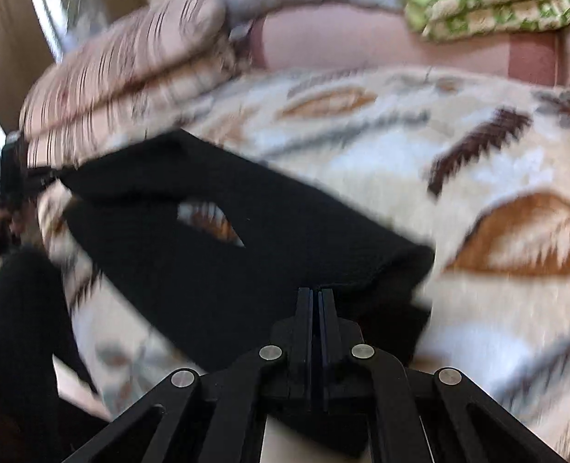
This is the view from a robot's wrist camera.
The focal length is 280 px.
Q: The surface at (x=211, y=28) — depth?
A: 0.516 m
Q: How far does the surface at (x=537, y=247) lie from the point of view of this shot?
A: 0.163 m
Q: Give me the difference in range between the surface at (x=513, y=285) and the surface at (x=326, y=332), the first being farther.
A: 0.073 m
Q: How far from the surface at (x=211, y=28) is the surface at (x=513, y=285)?
A: 0.707 m
